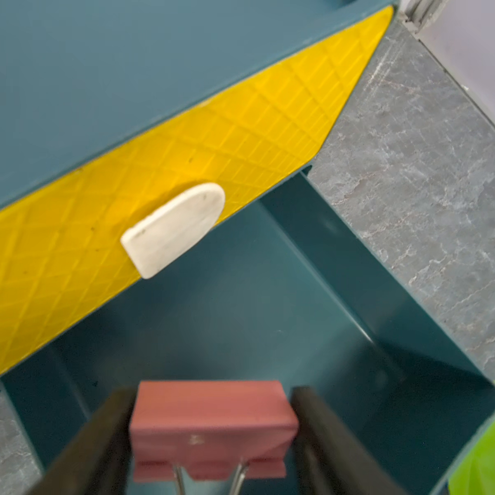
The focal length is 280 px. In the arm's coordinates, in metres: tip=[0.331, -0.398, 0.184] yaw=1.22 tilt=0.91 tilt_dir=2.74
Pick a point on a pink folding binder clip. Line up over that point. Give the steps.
Pink folding binder clip: at (210, 428)
Going straight down, the gripper lands at: (207, 401)
Offset right in the image ≈ 0.000 m
Offset up in the image ≈ -0.005 m
Image right, in the arm's axes = (cos(yaw), sin(yaw)) = (cos(1.22), sin(1.22)) = (0.344, 0.939)
Image up, in the arm's axes = (-sin(yaw), cos(yaw)) = (-0.939, 0.344)
Move = offset right × image right + offset up × image up = 0.000 × (0.344, 0.939) + (-0.005) × (-0.939, 0.344) = (0.005, -0.002) m
Goal = tip + move = (0.331, -0.398) + (0.005, -0.002) = (0.336, -0.400) m
Length of the move = √(0.005² + (-0.002)²) = 0.005 m
Lined up already (within 0.02 m)? 0.005 < 0.02, so yes
